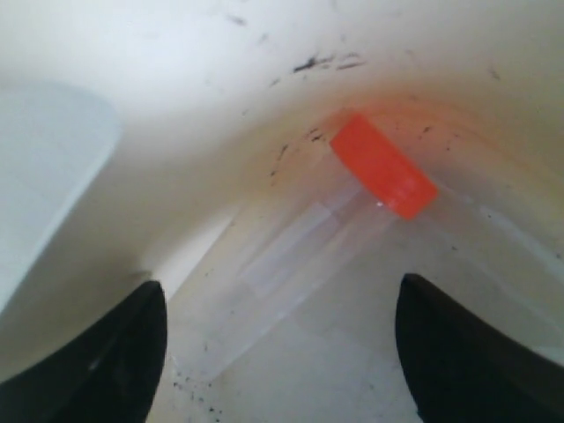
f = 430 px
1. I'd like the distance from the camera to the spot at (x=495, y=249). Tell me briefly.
Maybe 13.1 cm.
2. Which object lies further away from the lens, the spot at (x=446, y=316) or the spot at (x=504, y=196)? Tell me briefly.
It would be the spot at (x=504, y=196).
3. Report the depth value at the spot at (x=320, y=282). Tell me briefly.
The camera is 14.5 cm from the spot at (x=320, y=282).
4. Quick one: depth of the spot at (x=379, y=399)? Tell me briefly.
I'd estimate 13.9 cm.
